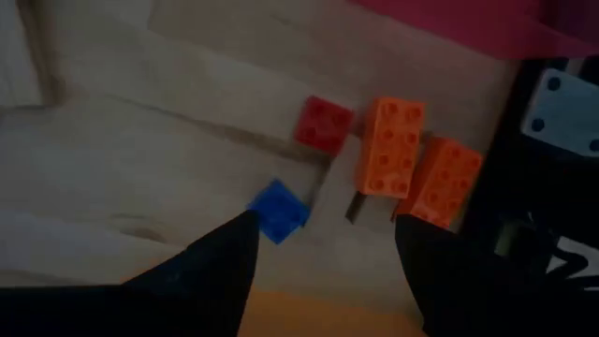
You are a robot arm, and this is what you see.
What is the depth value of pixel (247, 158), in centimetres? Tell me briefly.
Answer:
The camera is separated from pixel (247, 158) by 22.0 cm.
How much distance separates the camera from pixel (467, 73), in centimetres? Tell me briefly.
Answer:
Pixel (467, 73) has a depth from the camera of 23.3 cm.
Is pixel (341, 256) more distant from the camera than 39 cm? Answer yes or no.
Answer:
no
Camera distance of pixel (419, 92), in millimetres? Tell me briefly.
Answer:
From the viewpoint of this photo, pixel (419, 92) is 230 mm away.
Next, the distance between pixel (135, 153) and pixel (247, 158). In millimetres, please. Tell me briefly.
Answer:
distance from pixel (135, 153) to pixel (247, 158) is roughly 76 mm
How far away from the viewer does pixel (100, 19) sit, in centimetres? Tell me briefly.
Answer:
Pixel (100, 19) lies at roughly 19.1 cm from the camera.
